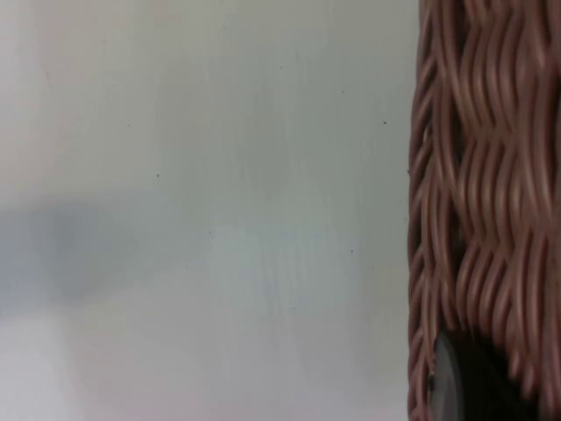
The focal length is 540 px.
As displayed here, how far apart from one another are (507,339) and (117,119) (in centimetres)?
16.4

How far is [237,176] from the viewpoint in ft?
0.76

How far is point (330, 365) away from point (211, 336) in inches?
2.55

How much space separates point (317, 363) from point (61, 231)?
0.13 m

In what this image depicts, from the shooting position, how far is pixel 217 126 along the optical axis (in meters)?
0.22

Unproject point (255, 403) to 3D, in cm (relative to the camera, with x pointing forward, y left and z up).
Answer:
(24.8, 1.3, -8.4)

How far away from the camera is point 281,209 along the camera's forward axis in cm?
24.2

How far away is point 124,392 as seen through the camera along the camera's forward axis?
0.22 metres

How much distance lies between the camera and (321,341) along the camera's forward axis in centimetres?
26.0

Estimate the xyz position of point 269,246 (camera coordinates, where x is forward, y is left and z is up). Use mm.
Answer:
(241, 7, -12)

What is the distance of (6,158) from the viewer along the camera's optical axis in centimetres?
19.2

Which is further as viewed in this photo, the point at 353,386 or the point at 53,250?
the point at 353,386

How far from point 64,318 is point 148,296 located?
32 mm

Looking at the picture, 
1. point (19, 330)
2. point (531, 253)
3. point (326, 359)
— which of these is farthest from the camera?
point (326, 359)

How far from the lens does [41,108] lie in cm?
19.5

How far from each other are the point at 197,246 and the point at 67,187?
5.6 centimetres

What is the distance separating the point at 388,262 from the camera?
0.27m

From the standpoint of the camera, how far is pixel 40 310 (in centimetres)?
20.3

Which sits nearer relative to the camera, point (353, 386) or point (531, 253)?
point (531, 253)

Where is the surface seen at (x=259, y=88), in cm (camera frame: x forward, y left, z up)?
(23.0, 1.1, 5.6)

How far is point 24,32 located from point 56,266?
0.08 meters

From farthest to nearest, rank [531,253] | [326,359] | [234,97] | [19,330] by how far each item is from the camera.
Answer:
[326,359]
[234,97]
[19,330]
[531,253]

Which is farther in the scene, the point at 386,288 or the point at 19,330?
the point at 386,288
